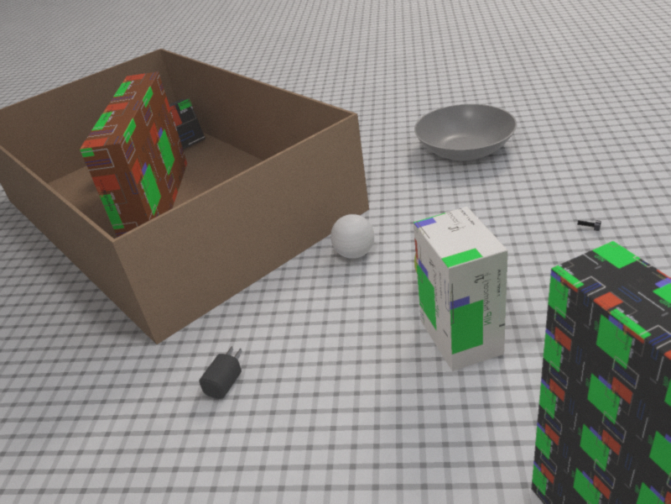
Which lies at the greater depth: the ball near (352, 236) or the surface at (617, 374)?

The ball near (352, 236).

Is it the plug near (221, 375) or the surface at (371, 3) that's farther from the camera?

The surface at (371, 3).

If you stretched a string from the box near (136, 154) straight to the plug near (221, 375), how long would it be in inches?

16 inches.

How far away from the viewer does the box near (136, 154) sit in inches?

38 inches.

